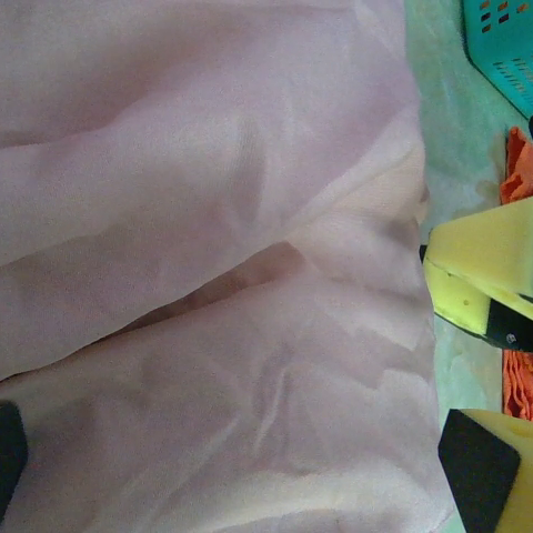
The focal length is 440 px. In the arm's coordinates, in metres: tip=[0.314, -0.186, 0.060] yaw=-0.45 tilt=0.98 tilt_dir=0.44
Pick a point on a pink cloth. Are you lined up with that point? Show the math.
Pink cloth: pixel (178, 185)
Spot straight below the gripper: (179, 395)
Offset right in the picture ≈ -0.007 m
Offset up in the picture ≈ 0.051 m
Picture right, in the arm's axes = (cos(yaw), sin(yaw)) = (cos(-0.45), sin(-0.45)) = (0.900, -0.435)
Picture up, in the arm's axes = (-sin(yaw), cos(yaw)) = (0.435, 0.900)
Move = offset right × picture right + offset up × picture up = -0.007 × (0.900, -0.435) + 0.051 × (0.435, 0.900) = (0.016, 0.049) m
Target = tip + move = (0.314, -0.186) + (0.016, 0.049) = (0.330, -0.137) m
Length of the move = √(0.016² + 0.049²) = 0.052 m
Lined up (within 0.02 m)? 0.052 ≥ 0.02, so no
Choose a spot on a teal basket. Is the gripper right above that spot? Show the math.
Teal basket: pixel (524, 43)
Spot straight below the gripper: (179, 395)
Offset right in the picture ≈ 0.314 m
Offset up in the picture ≈ 0.253 m
Picture right, in the arm's axes = (cos(yaw), sin(yaw)) = (cos(-0.45), sin(-0.45)) = (0.900, -0.435)
Picture up, in the arm's axes = (-sin(yaw), cos(yaw)) = (0.435, 0.900)
Move = offset right × picture right + offset up × picture up = 0.314 × (0.900, -0.435) + 0.253 × (0.435, 0.900) = (0.393, 0.091) m
Target = tip + move = (0.314, -0.186) + (0.393, 0.091) = (0.707, -0.095) m
Length of the move = √(0.393² + 0.091²) = 0.403 m
Lined up (within 0.02 m)? 0.403 ≥ 0.02, so no
